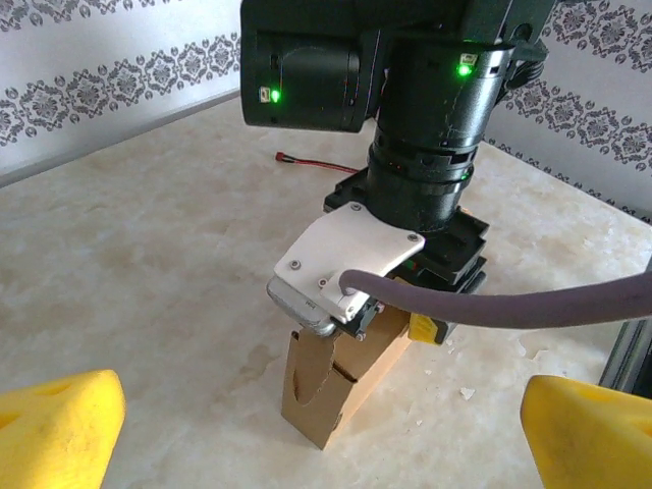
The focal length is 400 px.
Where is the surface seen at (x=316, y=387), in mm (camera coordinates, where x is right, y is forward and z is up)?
(-2, 281, -98)

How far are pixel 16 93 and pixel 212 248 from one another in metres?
0.327

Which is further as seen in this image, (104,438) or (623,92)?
(623,92)

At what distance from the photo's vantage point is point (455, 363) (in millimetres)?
429

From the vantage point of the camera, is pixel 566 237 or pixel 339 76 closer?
pixel 339 76

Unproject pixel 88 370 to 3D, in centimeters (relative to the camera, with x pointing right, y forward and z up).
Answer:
(-22.3, 38.2, -11.8)

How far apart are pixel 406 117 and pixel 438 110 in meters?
0.015

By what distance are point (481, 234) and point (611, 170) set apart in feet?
2.024

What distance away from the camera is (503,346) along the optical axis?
449mm

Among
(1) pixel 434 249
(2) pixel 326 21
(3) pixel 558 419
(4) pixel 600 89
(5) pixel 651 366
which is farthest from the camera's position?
(4) pixel 600 89

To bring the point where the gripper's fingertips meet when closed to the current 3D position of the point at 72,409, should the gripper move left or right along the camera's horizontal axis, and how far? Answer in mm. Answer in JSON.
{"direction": "left", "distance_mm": 48}

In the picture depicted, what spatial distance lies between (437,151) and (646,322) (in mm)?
465

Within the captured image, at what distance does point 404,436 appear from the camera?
0.372m

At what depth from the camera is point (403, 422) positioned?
0.381 meters

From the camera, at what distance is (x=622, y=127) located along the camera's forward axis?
64.5cm

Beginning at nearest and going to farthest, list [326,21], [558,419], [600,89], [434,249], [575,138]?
[558,419], [326,21], [434,249], [600,89], [575,138]

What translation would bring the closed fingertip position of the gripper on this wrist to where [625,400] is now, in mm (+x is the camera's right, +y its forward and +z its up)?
(58, -18, 5)

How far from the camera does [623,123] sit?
643 mm

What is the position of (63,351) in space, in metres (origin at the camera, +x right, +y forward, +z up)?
(-0.252, 0.391, -0.103)

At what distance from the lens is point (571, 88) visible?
0.669 m

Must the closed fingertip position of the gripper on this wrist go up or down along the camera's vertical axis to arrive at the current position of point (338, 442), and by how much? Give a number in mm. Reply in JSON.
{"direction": "down", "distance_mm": 143}

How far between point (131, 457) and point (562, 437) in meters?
0.359

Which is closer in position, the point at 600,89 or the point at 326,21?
the point at 326,21

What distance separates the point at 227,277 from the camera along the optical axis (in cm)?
47.3

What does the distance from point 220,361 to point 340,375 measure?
192 mm

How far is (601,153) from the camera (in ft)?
2.249

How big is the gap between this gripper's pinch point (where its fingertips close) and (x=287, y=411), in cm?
28.5
